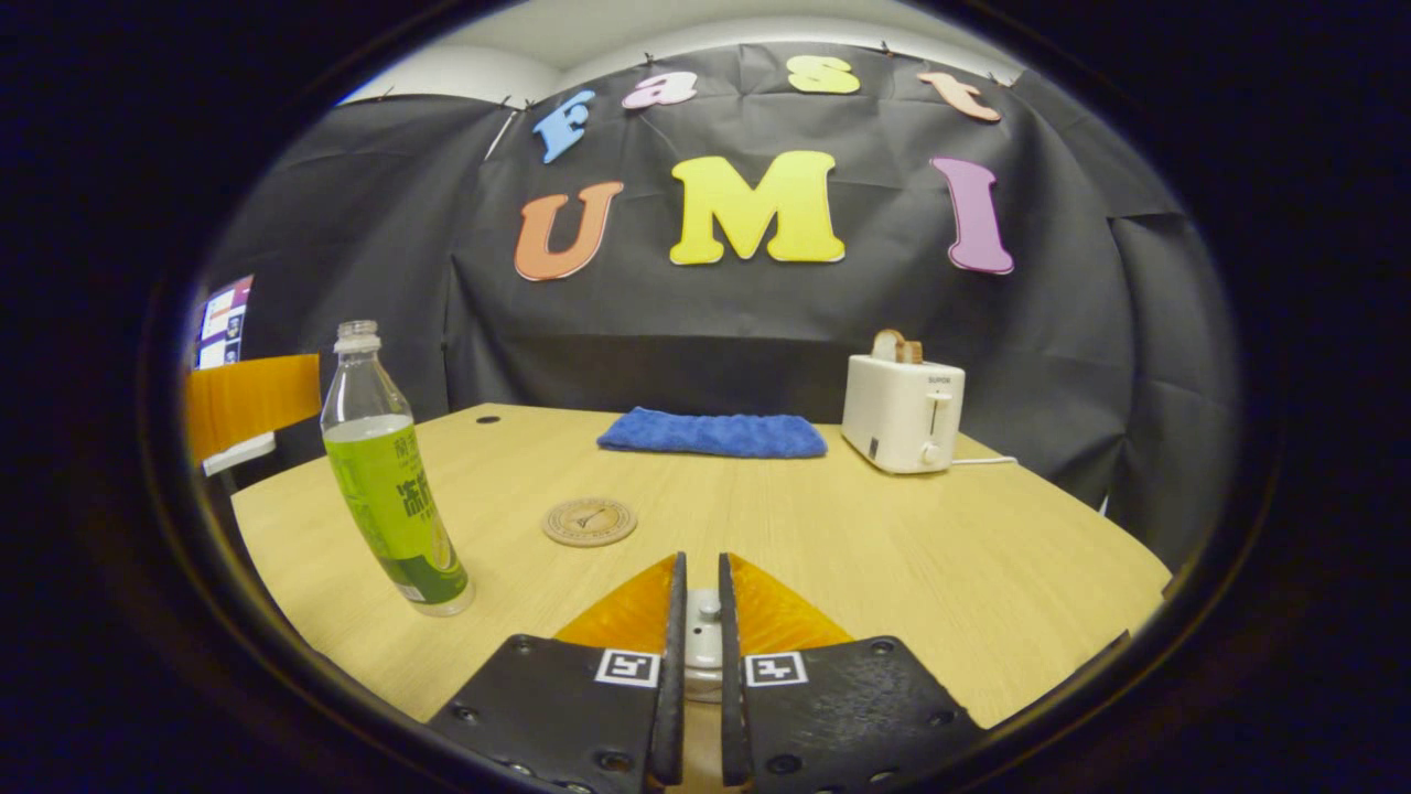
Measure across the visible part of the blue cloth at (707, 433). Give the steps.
True size ≈ 35.5 cm
Endpoints: (609, 428), (823, 439)
Size in pixels = √((823 - 609)² + (439 - 428)²) = 214 px
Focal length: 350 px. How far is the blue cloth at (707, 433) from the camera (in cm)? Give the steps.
Depth = focal length × true size / size in pixels = 350 × 35.5 / 214 = 58.1 cm
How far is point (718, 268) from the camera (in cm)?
66.0
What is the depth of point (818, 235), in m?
0.584
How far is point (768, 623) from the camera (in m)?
0.086
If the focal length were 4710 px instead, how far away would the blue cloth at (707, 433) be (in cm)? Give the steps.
Depth = focal length × true size / size in pixels = 4710 × 35.5 / 214 = 781.3 cm
